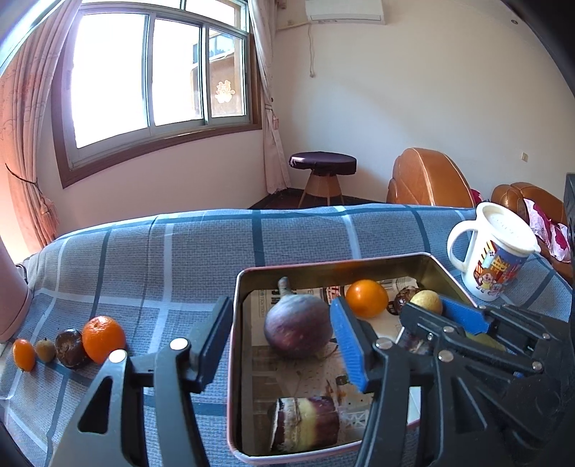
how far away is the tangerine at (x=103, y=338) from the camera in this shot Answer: Approx. 13.2 centimeters
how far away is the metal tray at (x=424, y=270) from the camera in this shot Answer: Approx. 20.6 centimeters
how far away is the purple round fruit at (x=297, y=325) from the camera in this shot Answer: Approx. 14.3 centimeters
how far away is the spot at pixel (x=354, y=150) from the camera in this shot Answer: Approx. 205.8 centimeters
